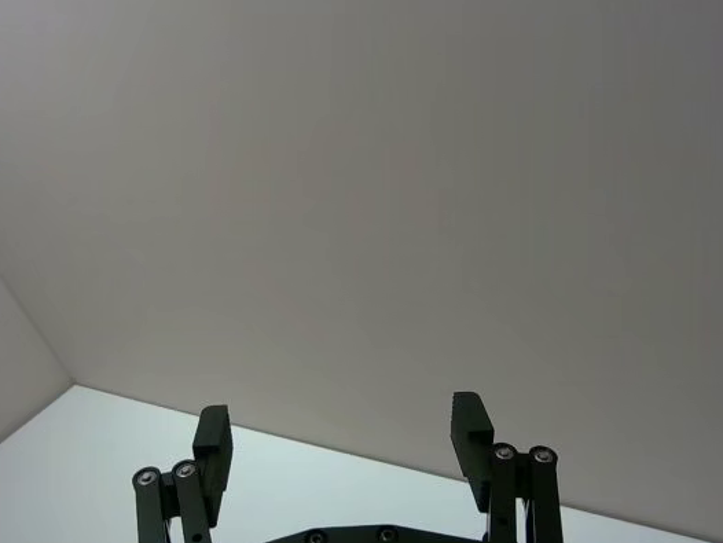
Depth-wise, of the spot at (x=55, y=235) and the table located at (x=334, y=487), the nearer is the table located at (x=334, y=487).
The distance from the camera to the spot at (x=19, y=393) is 738 mm.
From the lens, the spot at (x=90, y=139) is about 467 mm away.
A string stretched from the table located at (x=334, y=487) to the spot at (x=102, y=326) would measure 407 mm.
